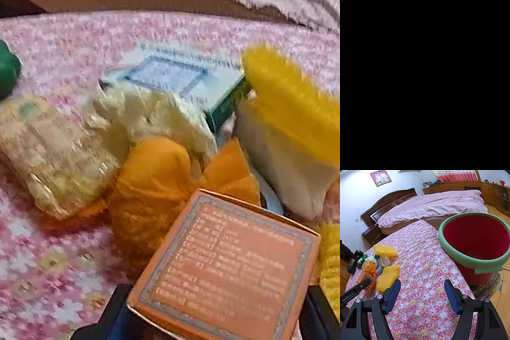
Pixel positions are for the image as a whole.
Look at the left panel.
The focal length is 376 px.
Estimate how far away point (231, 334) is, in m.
0.09
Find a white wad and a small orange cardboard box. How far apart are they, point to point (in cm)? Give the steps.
White wad: pixel (147, 115), depth ≈ 17.4 cm
Small orange cardboard box: pixel (229, 282), depth ≈ 10.0 cm
Offset across the image ≈ 7.3 cm
Depth offset = 17.4 - 10.0 = 7.4 cm
Distance = √(offset across the image² + depth offset²) = √(7.3² + 7.4²) = 10.4 cm
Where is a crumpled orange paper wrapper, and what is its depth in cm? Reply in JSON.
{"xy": [167, 191], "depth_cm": 15.7}
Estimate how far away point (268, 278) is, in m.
0.10
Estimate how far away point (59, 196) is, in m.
0.16
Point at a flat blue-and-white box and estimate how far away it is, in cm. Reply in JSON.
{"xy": [174, 75], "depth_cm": 21.4}
